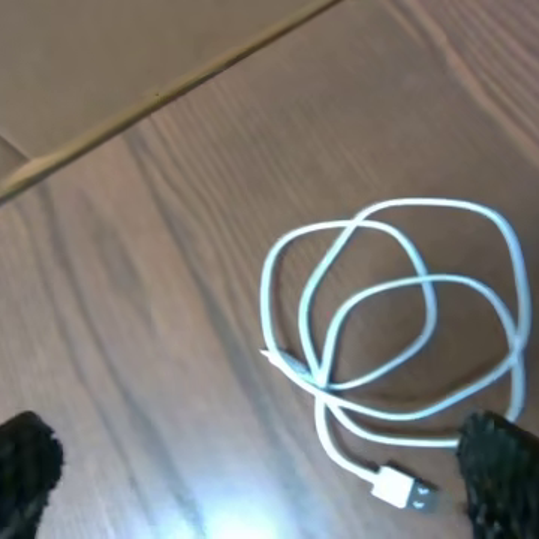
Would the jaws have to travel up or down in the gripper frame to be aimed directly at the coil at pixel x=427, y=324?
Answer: It's down in the gripper's frame.
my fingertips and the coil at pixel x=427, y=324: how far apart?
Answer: I'd put it at 17.1cm.
